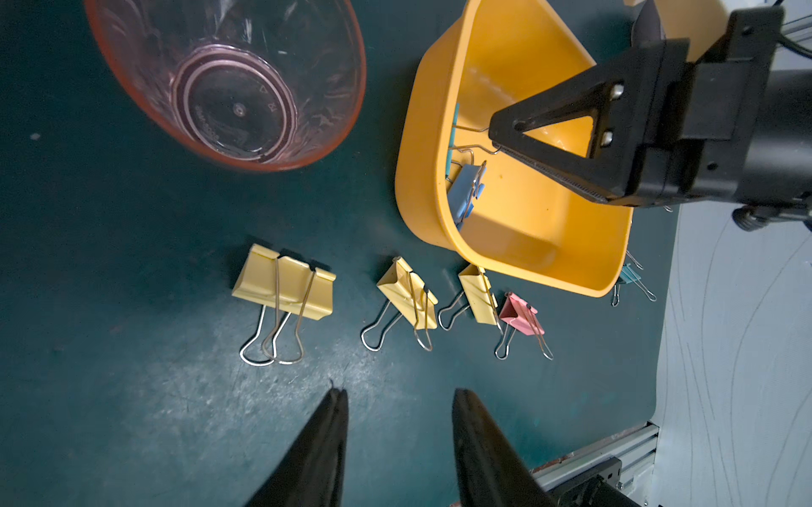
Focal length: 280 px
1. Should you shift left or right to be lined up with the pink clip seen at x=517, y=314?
right
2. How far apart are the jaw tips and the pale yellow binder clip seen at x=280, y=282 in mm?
about 93 mm
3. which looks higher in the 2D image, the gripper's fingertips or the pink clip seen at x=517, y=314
the pink clip seen at x=517, y=314
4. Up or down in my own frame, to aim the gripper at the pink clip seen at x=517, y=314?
down
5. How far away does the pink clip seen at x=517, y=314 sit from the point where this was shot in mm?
about 275 mm
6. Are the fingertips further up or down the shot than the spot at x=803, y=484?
up
